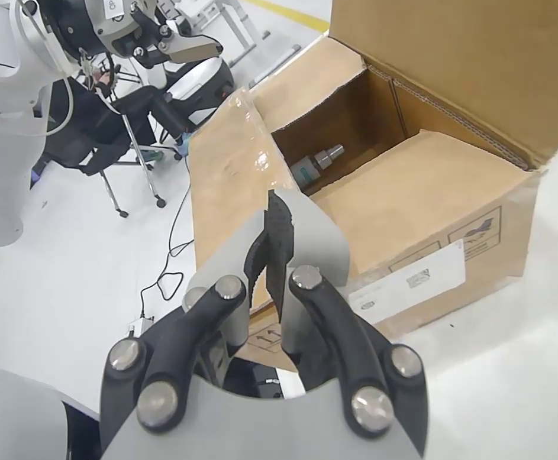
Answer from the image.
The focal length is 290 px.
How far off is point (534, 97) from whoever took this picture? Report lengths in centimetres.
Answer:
About 13.6 centimetres.
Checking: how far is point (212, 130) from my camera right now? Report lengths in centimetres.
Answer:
About 36.4 centimetres.
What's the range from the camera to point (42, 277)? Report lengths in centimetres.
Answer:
About 228.8 centimetres.
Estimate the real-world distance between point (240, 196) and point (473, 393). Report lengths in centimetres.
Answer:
About 26.4 centimetres.
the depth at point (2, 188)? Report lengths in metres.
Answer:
About 0.374 metres.
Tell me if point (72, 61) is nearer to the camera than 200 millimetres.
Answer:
No.
